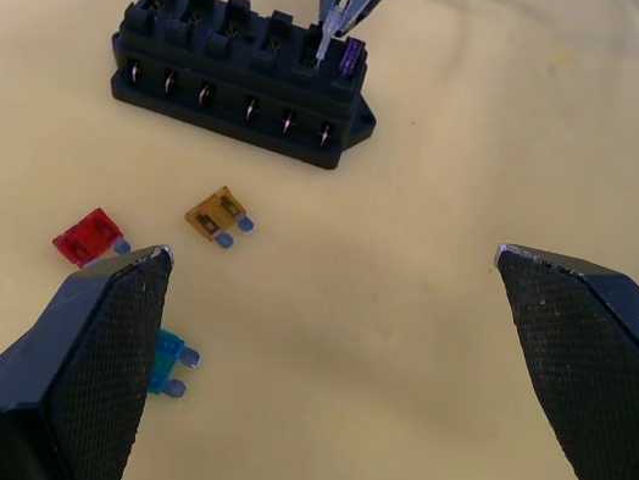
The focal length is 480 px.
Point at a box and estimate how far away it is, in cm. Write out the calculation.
Pixel: (244, 83)
Edge pixels: (119, 28), (370, 112)
Size in the image = √((370 − 119)² + (112 − 28)²) = 265 px
Physical size ≈ 10.2 cm
Depth = focal length × physical size ÷ size in the image = 480 × 10.2 ÷ 265 = 18.5 cm
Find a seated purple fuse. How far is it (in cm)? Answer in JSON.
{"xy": [351, 54], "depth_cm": 17.3}
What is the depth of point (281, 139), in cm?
18.5
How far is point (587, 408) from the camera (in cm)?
7.3
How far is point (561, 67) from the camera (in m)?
0.243
